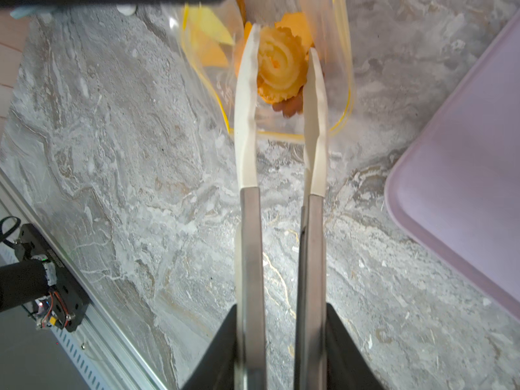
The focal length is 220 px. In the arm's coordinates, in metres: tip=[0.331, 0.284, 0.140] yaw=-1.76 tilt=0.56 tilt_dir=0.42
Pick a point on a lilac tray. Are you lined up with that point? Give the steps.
Lilac tray: pixel (496, 190)
Spot straight below the gripper: (333, 247)
Offset right in the image ~ 0.123 m
Offset up in the image ~ 0.052 m
Image right, in the arm's axes = (cos(yaw), sin(yaw)) = (cos(-1.76), sin(-1.76)) = (-0.188, -0.982)
Image up, in the arm's axes = (-sin(yaw), cos(yaw)) = (0.982, -0.188)
Move = offset right * image right + offset up * image up = 0.123 * (-0.188, -0.982) + 0.052 * (0.982, -0.188) = (0.028, -0.131) m
Target = tip + move = (0.331, 0.284) + (0.028, -0.131) = (0.359, 0.153) m
Distance to move = sqrt(0.028**2 + (-0.131)**2) = 0.134 m
Lined up (within 0.02 m)? 0.134 >= 0.02, so no
